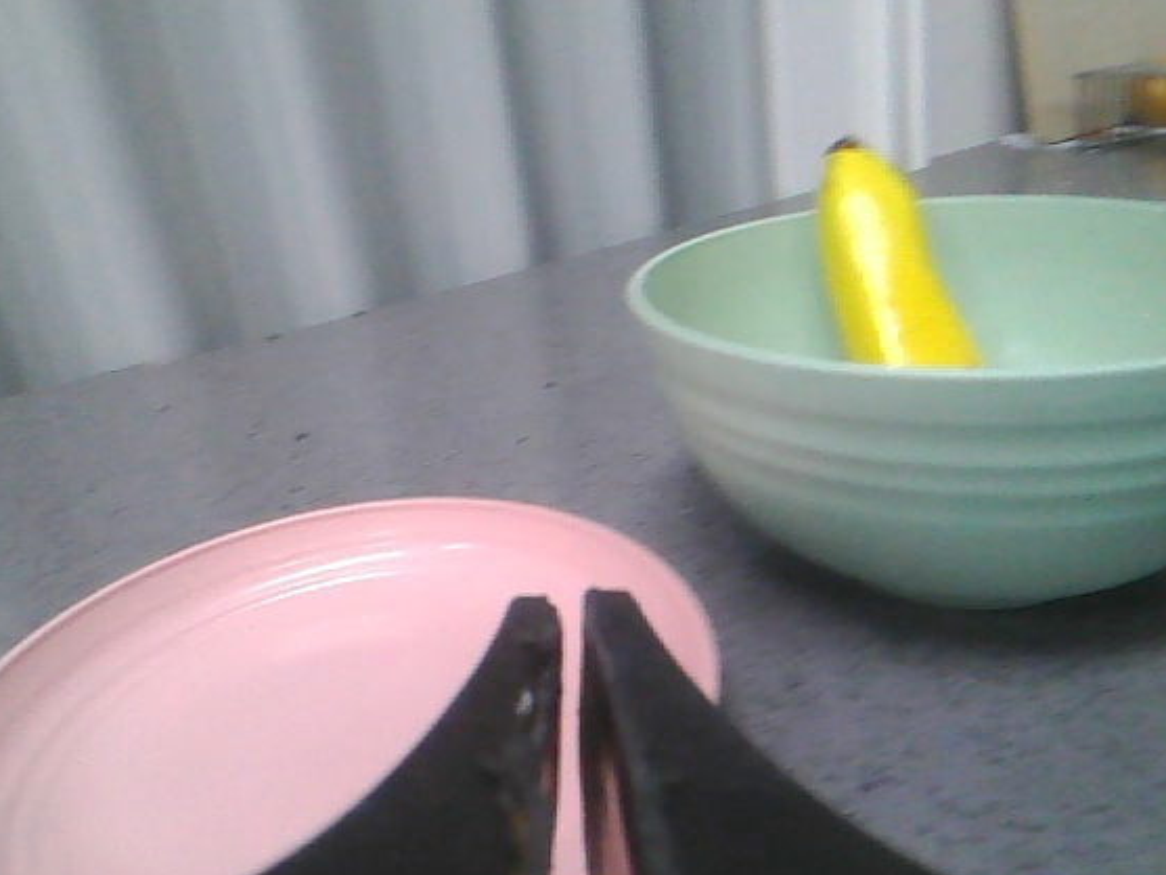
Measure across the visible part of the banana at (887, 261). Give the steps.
Real span ≈ 3.9 cm
Opposite edges: (825, 286), (928, 245)
Span in pixels = √((928 − 825)² + (286 − 245)²) = 111 px
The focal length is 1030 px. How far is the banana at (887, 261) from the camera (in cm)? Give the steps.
Distance = focal length × real span / span in pixels = 1030 × 3.9 / 111 = 36.2 cm
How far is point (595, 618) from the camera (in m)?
0.104
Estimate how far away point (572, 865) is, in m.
0.212
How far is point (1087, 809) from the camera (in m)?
0.239
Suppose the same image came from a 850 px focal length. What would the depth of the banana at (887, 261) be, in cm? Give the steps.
Distance = focal length × real span / span in pixels = 850 × 3.9 / 111 = 29.9 cm
